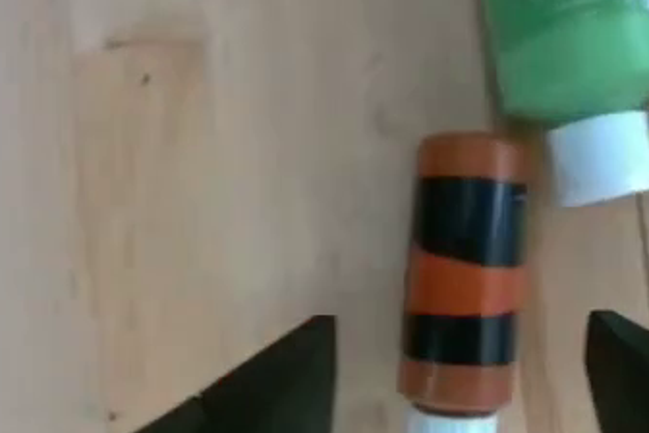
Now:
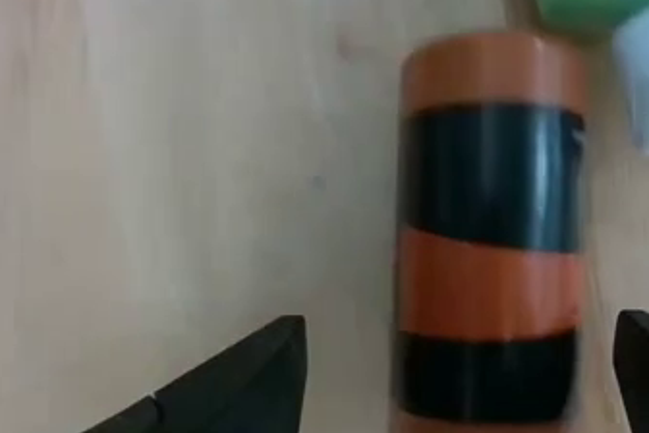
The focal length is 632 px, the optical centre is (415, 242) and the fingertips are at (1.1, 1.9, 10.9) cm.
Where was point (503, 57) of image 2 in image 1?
[476, 152]
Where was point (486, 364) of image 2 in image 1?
[458, 330]
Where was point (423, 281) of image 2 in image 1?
[424, 280]
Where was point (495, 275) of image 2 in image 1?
[468, 279]
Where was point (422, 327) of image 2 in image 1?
[421, 308]
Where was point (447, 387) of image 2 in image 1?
[434, 343]
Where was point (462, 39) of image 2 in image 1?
[452, 139]
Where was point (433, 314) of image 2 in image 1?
[428, 300]
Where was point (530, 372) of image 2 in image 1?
[485, 336]
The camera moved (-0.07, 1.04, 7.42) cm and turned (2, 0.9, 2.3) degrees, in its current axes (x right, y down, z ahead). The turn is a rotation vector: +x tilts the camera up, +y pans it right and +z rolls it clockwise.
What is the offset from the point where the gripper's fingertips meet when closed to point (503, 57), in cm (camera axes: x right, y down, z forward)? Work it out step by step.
Match in image 1: (476, 152)
Lens distortion: small
Without the rotation = (476, 152) rotated by (-2, -0.9, -2.3) degrees = (463, 172)
Disparity in y = 172 - 57 = 115 px
Pixels from centre = 172 - 242 = -70 px
Depth = (focal length * move down - pixels from centre * move ahead) / disparity = (632 * 1.04 - (-70) * 7.42) / 115 = (657.28 - (-519.4)) / 115 = 1176.68 / 115 = 10.2 cm
Right of the camera = (x - centre x) * depth / focal length = (503 - 415) * 10.2 / 632 = 1.4 cm
Down from the camera = (y - centre y) * depth / focal length = (57 - 242) * 10.2 / 632 = -3.0 cm
From the fingertips = (right, down, depth) - fingertips = (1.4, -3.0, 10.2) - (1.1, 1.9, 10.9) = (0.3, -4.9, -0.7) cm
If I closed now, would that point be between the fingertips? no
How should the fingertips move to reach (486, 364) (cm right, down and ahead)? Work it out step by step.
Match in image 1: (458, 330)
Lens distortion: small
Without the rotation = (458, 330) rotated by (-2, -0.9, -2.3) degrees = (452, 351)
Disparity in x = 452 - 486 = -34 px
Pixels from centre = 452 - 415 = 37 px
Depth = (focal length * move right - pixels from centre * move ahead) / disparity = (632 * (-0.07) - 37 * 7.42) / (-34) = (-44.24 - 274.54) / (-34) = -318.78 / (-34) = 9.4 cm
Right of the camera = (x - centre x) * depth / focal length = (486 - 415) * 9.4 / 632 = 1.1 cm
Down from the camera = (y - centre y) * depth / focal length = (364 - 242) * 9.4 / 632 = 1.8 cm
From the fingertips = (right, down, depth) - fingertips = (1.1, 1.8, 9.4) - (1.1, 1.9, 10.9) = (0.0, -0.1, -1.5) cm
If I closed now, would that point be between the fingertips? yes
